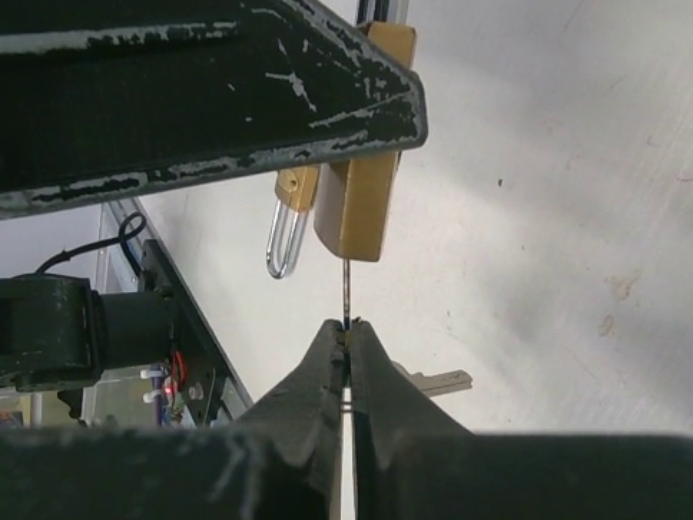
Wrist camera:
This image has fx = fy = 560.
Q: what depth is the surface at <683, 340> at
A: about 14.8 cm
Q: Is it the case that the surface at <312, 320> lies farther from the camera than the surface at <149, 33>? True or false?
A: true
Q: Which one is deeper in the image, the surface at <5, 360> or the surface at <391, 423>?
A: the surface at <5, 360>
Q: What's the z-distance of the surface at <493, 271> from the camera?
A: about 20.1 cm
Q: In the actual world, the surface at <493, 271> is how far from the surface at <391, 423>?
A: about 13.1 cm
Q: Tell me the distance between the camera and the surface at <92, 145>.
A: about 8.9 cm
